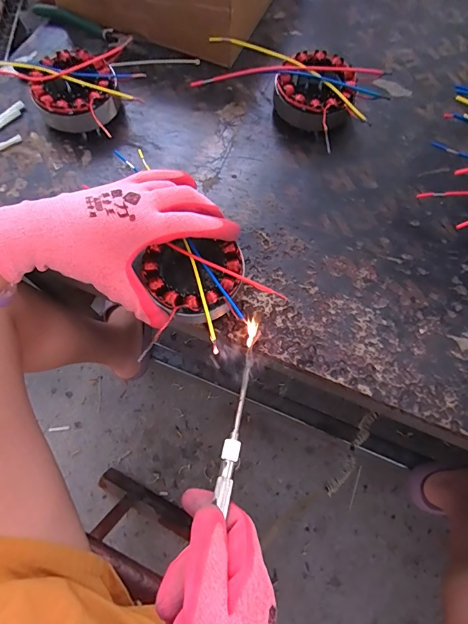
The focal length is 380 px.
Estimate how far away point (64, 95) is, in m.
0.385
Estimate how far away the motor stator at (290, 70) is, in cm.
42.0
